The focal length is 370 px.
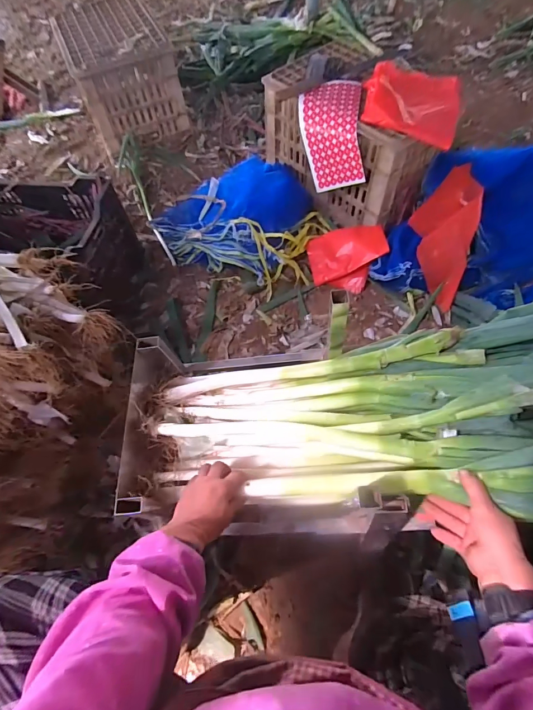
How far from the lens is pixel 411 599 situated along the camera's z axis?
0.604 m

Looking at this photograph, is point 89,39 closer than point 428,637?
No

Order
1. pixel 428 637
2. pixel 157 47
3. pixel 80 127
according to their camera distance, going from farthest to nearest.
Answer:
pixel 80 127
pixel 157 47
pixel 428 637

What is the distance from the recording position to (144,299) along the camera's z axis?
108.3 centimetres

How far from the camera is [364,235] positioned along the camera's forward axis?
3.424 ft

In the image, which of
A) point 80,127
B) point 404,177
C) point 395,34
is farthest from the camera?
point 395,34

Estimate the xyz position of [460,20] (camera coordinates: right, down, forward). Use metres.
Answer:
(0.918, -1.582, 1.770)

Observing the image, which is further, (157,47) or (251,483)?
(157,47)

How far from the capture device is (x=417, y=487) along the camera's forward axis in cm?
49.7

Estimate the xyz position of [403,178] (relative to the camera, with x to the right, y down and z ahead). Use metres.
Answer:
(0.380, -0.489, 1.027)

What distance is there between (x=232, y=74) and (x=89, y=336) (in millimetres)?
1367

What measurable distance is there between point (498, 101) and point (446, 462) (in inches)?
67.15

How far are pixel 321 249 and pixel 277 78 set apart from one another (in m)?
0.502

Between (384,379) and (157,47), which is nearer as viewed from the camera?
(384,379)

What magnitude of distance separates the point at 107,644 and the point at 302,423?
1.303ft

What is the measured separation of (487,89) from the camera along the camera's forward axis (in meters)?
1.568

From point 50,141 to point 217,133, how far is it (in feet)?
2.187

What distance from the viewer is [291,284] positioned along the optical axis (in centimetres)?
107.6

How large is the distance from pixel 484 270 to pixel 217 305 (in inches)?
29.72

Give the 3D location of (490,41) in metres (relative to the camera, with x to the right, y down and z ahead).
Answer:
(1.013, -1.418, 1.687)

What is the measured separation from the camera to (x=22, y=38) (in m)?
1.854

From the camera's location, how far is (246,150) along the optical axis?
4.463 feet

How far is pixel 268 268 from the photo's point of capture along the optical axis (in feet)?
3.449
